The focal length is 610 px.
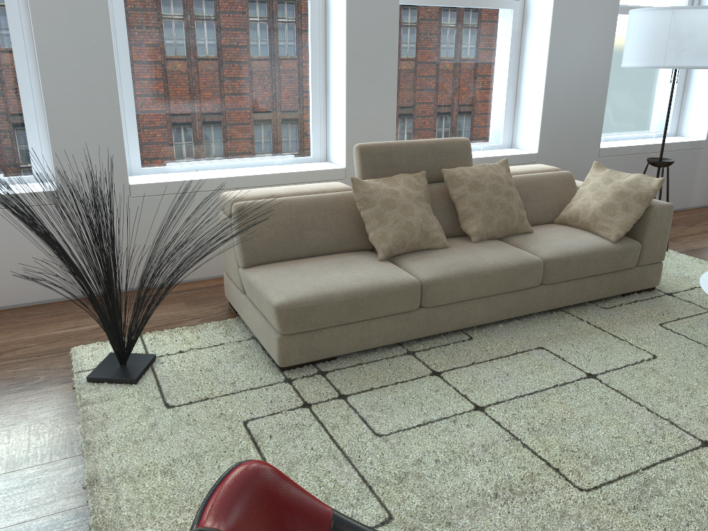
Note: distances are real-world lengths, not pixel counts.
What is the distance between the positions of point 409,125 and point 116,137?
2225 millimetres

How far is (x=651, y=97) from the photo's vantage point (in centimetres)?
588

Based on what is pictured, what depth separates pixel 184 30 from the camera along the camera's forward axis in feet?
12.8

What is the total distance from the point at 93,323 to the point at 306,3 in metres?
2.51

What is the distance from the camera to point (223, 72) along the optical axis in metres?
4.08

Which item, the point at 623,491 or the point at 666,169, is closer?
the point at 623,491

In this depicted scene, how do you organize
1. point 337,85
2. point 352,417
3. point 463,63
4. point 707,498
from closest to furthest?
1. point 707,498
2. point 352,417
3. point 337,85
4. point 463,63

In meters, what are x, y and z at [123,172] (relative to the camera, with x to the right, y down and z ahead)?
(-1.38, -0.56, 3.67)

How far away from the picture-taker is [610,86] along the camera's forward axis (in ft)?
18.4

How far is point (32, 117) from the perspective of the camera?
3.67 metres

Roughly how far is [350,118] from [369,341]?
6.00ft

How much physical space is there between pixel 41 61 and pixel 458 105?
3020 mm

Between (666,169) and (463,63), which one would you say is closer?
(463,63)

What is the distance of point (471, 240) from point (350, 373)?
3.93 ft

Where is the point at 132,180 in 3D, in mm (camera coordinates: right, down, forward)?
(-1380, -527, 3818)

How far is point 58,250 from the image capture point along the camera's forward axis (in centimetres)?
239

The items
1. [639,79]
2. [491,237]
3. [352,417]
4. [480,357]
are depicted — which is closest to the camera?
[352,417]

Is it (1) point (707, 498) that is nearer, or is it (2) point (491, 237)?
(1) point (707, 498)

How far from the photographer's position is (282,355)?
2832mm

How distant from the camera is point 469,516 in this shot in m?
1.98

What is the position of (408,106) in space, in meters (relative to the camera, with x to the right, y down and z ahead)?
(0.43, -1.23, 4.76)

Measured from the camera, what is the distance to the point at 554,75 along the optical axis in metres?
4.88

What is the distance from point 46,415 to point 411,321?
5.56ft
